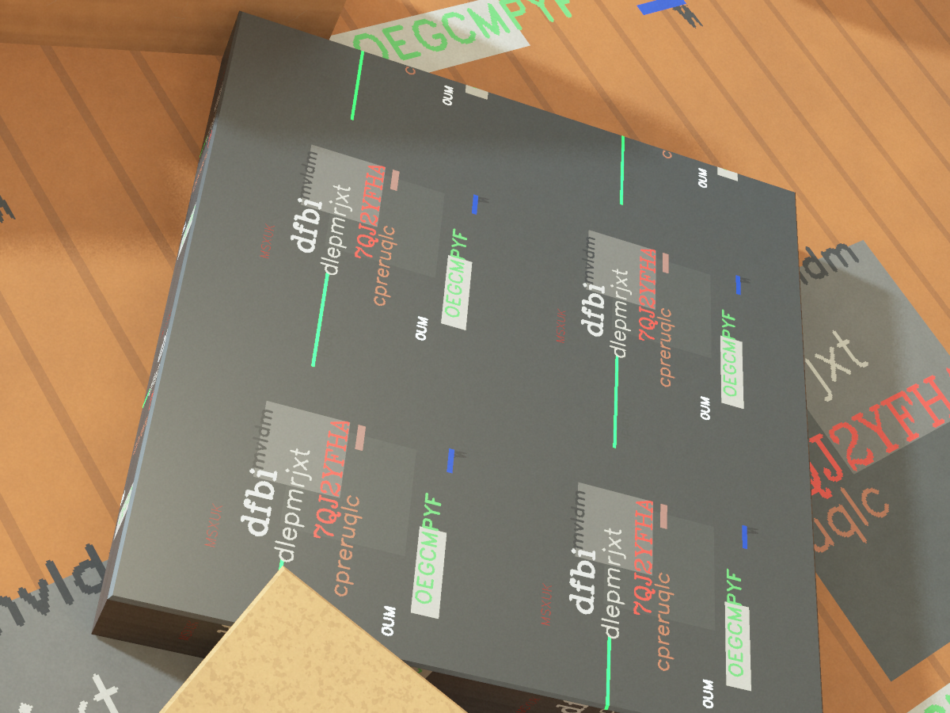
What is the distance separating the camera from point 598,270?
42.4 centimetres

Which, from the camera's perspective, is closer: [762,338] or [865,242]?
[762,338]

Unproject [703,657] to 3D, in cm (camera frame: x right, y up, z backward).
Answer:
(5.4, -7.2, -37.3)

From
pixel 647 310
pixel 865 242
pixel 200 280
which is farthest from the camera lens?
pixel 865 242

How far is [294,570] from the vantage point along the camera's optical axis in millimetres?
346

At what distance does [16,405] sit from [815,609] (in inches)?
7.89

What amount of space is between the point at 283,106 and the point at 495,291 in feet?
0.24

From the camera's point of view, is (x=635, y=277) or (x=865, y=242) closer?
(x=635, y=277)

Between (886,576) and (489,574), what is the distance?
13.2 cm

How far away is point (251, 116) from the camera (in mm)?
407

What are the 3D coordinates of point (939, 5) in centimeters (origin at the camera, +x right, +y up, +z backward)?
(17.3, 13.1, -58.4)

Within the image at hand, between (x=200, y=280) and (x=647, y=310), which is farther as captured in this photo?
(x=647, y=310)

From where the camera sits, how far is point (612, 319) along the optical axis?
41.7cm

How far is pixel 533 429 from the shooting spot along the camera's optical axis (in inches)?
15.30

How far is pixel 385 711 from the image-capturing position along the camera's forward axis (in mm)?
297

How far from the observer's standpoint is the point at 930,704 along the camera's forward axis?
0.42m

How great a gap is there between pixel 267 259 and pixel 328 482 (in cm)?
6.1

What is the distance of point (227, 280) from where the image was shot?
378mm

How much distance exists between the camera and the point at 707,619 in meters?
0.38

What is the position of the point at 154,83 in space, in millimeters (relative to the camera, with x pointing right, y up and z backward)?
(-87, 74, -429)

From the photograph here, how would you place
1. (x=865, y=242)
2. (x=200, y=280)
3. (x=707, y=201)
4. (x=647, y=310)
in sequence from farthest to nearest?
1. (x=865, y=242)
2. (x=707, y=201)
3. (x=647, y=310)
4. (x=200, y=280)

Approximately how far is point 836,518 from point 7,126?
247 millimetres

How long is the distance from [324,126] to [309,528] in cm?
11.7
